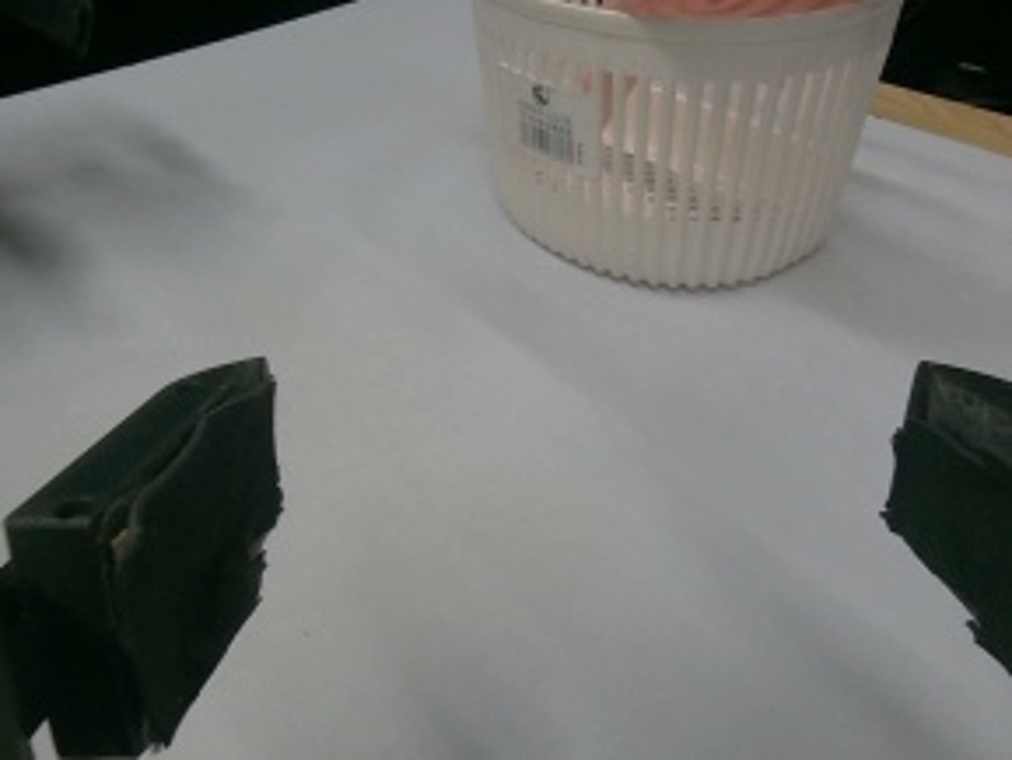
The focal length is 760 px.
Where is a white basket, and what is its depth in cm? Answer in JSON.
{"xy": [674, 124], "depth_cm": 24.6}
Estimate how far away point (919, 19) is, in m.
1.637
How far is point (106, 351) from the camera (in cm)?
27.9
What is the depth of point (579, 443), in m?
0.234
